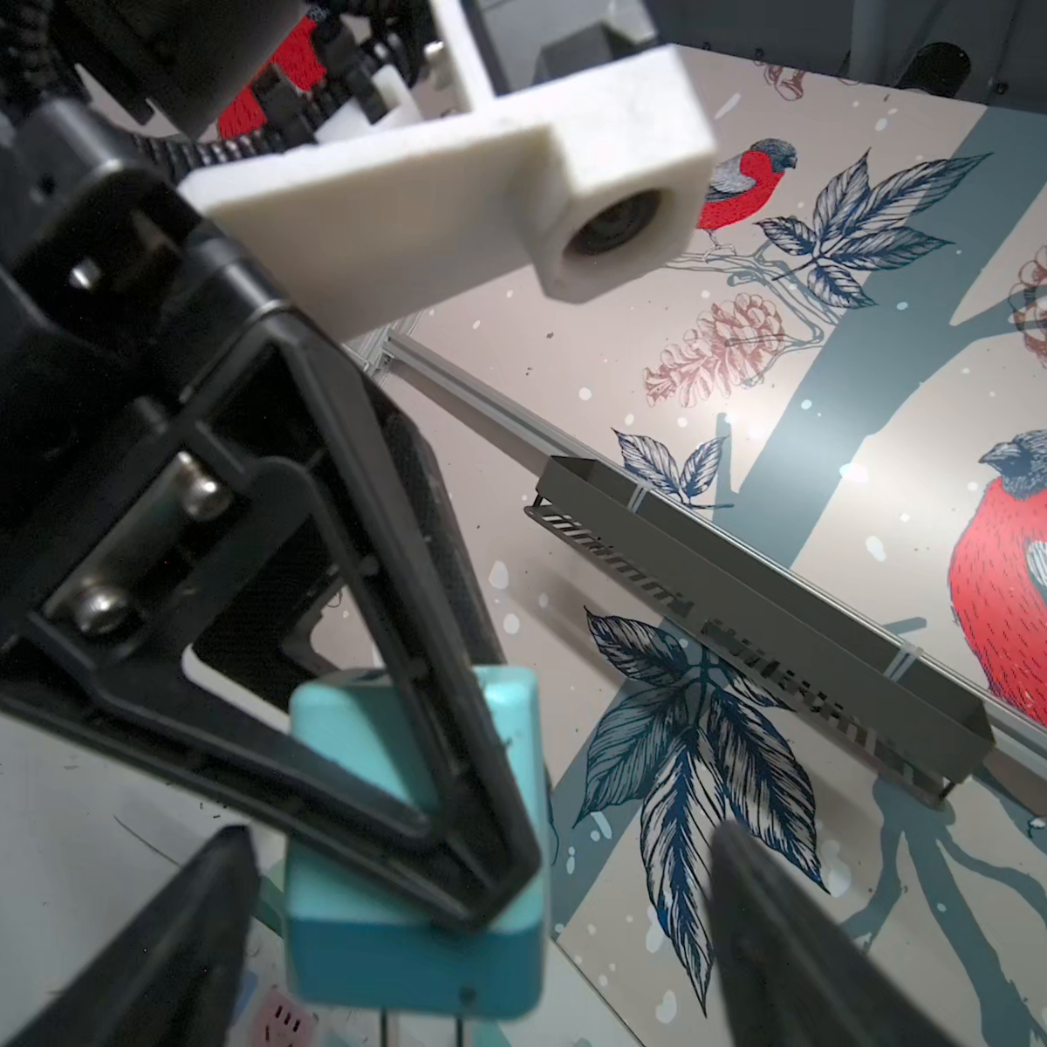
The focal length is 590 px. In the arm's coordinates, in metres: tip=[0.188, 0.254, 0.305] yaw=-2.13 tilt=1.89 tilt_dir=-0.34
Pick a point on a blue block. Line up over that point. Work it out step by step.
Blue block: pixel (366, 950)
Spot straight below the gripper: (477, 850)
Error right in the picture ≈ -0.007 m
Error up in the picture ≈ -0.003 m
Picture right, in the arm's axes = (cos(yaw), sin(yaw)) = (cos(-2.13), sin(-2.13)) = (-0.531, -0.848)
Picture up, in the arm's axes = (-sin(yaw), cos(yaw)) = (0.848, -0.531)
Move = error right · picture right + error up · picture up = -0.007 · (-0.531, -0.848) + (-0.003) · (0.848, -0.531) = (0.001, 0.008) m
Goal = tip + move = (0.188, 0.254) + (0.001, 0.008) = (0.189, 0.262) m
Distance to move = √(0.001² + 0.008²) = 0.008 m
Already lined up (within 0.02 m)? 0.008 < 0.02, so yes
